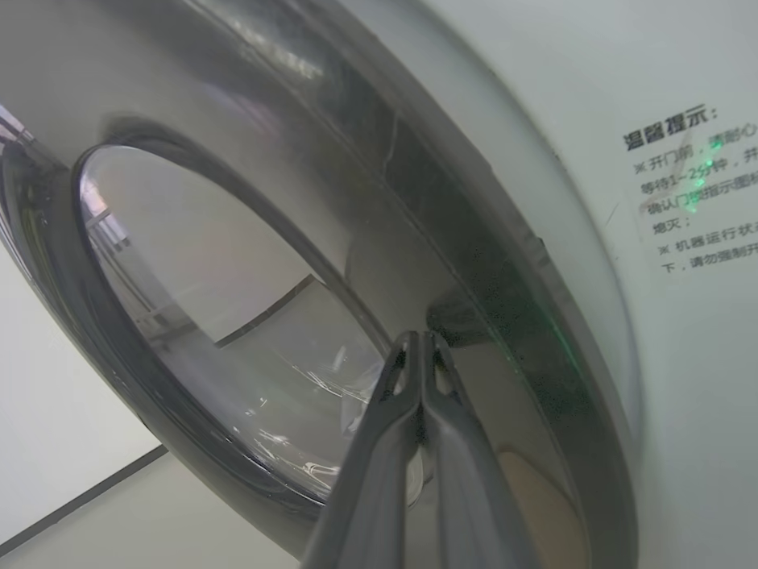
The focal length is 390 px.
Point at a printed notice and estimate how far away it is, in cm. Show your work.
Location: (700, 176)
Edges: (686, 110), (718, 266)
Span in pixels = sqrt((718 - 686)^2 + (266 - 110)^2) = 159 px
True span: about 3.8 cm
Distance = focal length * true span / span in pixels = 390 * 3.8 / 159 = 9.3 cm
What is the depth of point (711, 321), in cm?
10.1
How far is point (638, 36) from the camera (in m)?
0.081
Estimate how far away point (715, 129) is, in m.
0.083
